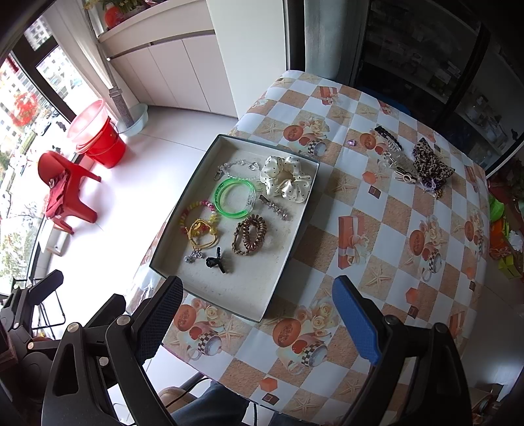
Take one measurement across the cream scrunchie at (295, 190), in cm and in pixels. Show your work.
Actual size ≈ 9.2 cm
Opposite edges: (260, 171), (311, 183)
Size in the image = √((311 − 260)² + (183 − 171)²) = 52 px
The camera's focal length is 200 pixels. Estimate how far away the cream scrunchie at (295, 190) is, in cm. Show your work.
Depth = focal length × actual size / size in the image = 200 × 9.2 / 52 = 35.4 cm
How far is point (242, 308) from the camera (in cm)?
31.1
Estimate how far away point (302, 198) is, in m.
0.34
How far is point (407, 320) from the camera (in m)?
0.27
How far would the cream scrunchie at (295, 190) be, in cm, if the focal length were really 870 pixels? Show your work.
Depth = focal length × actual size / size in the image = 870 × 9.2 / 52 = 153.9 cm
